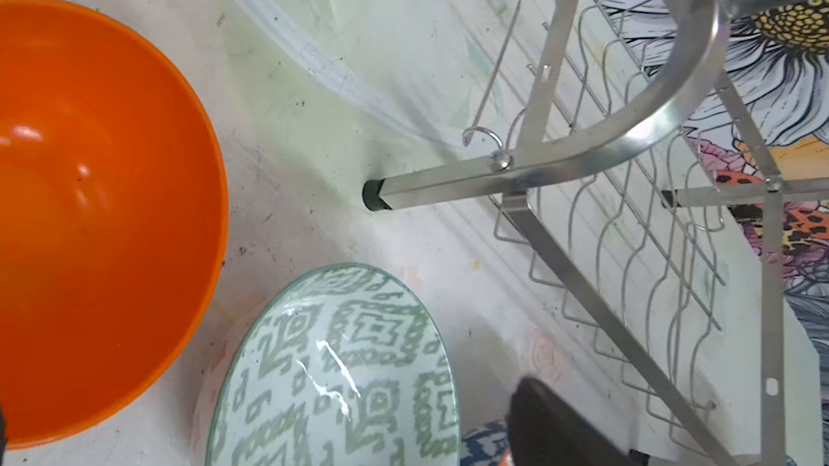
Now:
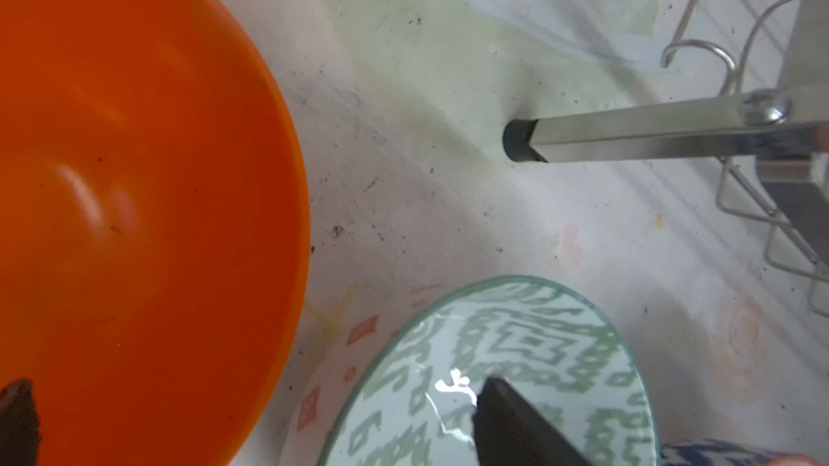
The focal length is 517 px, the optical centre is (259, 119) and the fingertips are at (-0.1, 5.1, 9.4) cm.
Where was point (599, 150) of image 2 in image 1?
[420, 196]
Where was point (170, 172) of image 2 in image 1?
[132, 187]
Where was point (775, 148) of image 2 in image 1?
[508, 187]
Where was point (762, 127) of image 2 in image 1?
[499, 173]
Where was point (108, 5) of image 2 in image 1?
[106, 68]
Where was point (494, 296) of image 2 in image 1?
[345, 283]
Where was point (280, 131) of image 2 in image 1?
[209, 153]
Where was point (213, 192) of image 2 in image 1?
[161, 199]
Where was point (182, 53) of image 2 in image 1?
[154, 104]
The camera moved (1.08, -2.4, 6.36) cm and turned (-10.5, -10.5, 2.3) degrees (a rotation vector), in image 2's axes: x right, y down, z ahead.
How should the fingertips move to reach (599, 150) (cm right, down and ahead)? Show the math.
Same point in image 1: (420, 196)
Lens distortion: small
Corrected for the turn = (420, 196) rotated by (10.5, 10.5, -2.3) degrees = (531, 94)
Shift in x = 531 − 599 = -68 px
Pixels from centre = 531 − 259 = 272 px
Depth = (focal length × move right − pixels from centre × move ahead) ÷ shift = (517 × 1.08 − 272 × 6.36) ÷ (-68) = (558.36 − 1729.92) ÷ (-68) = -1171.56 ÷ (-68) = 17.2 cm
Right of the camera = (x − centre x) × depth ÷ focal length = (599 − 259) × 17.2 ÷ 517 = 11.3 cm
Down from the camera = (y − centre y) × depth ÷ focal length = (150 − 119) × 17.2 ÷ 517 = 1.0 cm
Offset = (right, down, depth) − fingertips = (11.3, 1.0, 17.2) − (-0.1, 5.1, 9.4) = (11.4, -4.1, 7.8) cm
Between the fingers? no
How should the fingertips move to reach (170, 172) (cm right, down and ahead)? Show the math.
Same point in image 1: (132, 187)
Lens distortion: small
Corrected for the turn = (132, 187) rotated by (10.5, 10.5, -2.3) degrees = (231, 94)
Shift in y = 94 − 172 = -78 px
Pixels from centre = 94 − 119 = -25 px
Depth = (focal length × move down − pixels from centre × move ahead) ÷ shift = (517 × (-2.4) − (-25) × 6.36) ÷ (-78) = (-1240.8 − (-159)) ÷ (-78) = -1081.8 ÷ (-78) = 13.9 cm
Right of the camera = (x − centre x) × depth ÷ focal length = (170 − 259) × 13.9 ÷ 517 = -2.4 cm
Down from the camera = (y − centre y) × depth ÷ focal length = (172 − 119) × 13.9 ÷ 517 = 1.4 cm
Offset = (right, down, depth) − fingertips = (-2.4, 1.4, 13.9) − (-0.1, 5.1, 9.4) = (-2.3, -3.7, 4.5) cm
Between the fingers? no
